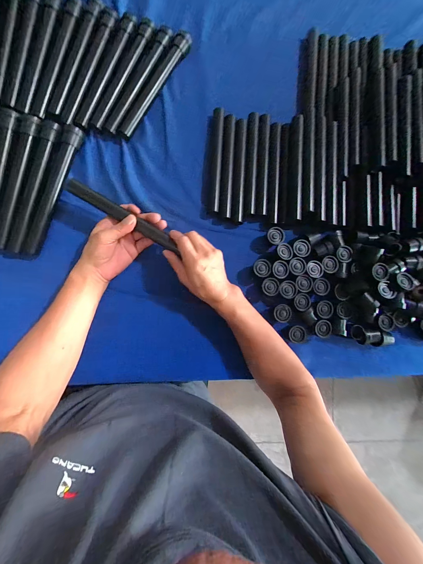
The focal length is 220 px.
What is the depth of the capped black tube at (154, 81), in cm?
45.2
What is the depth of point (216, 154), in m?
0.452
